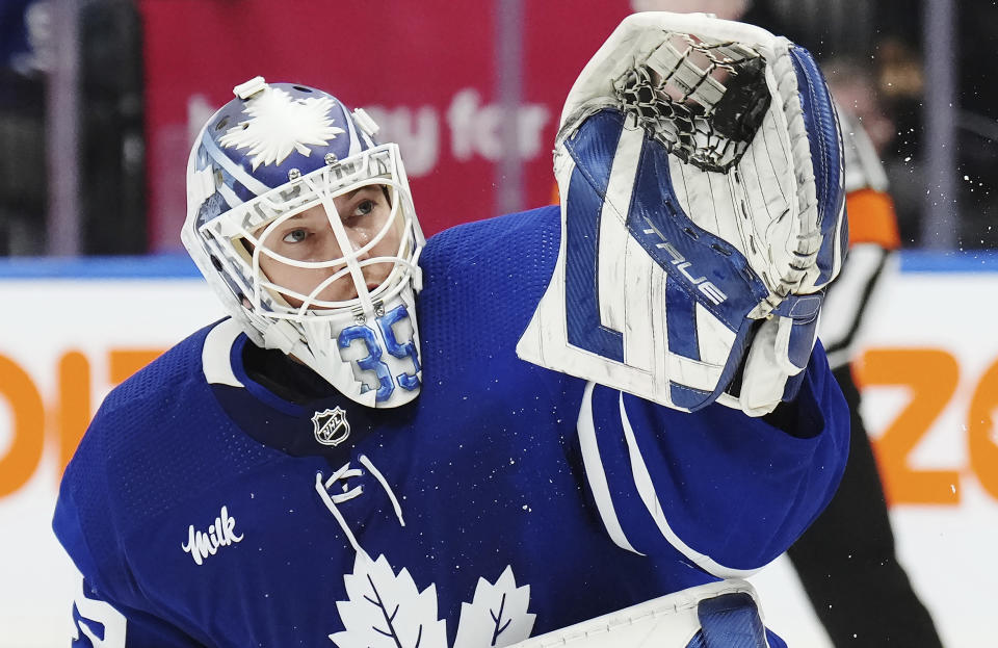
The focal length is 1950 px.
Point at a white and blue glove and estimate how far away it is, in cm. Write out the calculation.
Position in the image: (694, 215)
Edges: (670, 406), (716, 19)
Apparent span = √((716 − 670)² + (406 − 19)²) = 390 px
Physical span ≈ 33.6 cm
Distance from the camera = focal length × physical span / apparent span = 1950 × 33.6 / 390 = 168.0 cm
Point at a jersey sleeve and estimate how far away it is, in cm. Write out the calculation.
Position in the image: (713, 473)
Edges: (588, 482), (844, 465)
Apparent span = √((844 − 588)² + (482 − 465)²) = 257 px
Physical span ≈ 23.9 cm
Distance from the camera = focal length × physical span / apparent span = 1950 × 23.9 / 257 = 181.3 cm
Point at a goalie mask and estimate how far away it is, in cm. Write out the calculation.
Position in the image: (310, 236)
Edges: (238, 86), (394, 405)
Apparent span = √((394 − 238)² + (405 − 86)²) = 355 px
Physical span ≈ 37.2 cm
Distance from the camera = focal length × physical span / apparent span = 1950 × 37.2 / 355 = 204.3 cm
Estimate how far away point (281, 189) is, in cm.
201.5
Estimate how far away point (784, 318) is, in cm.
163.1
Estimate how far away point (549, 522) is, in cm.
198.9
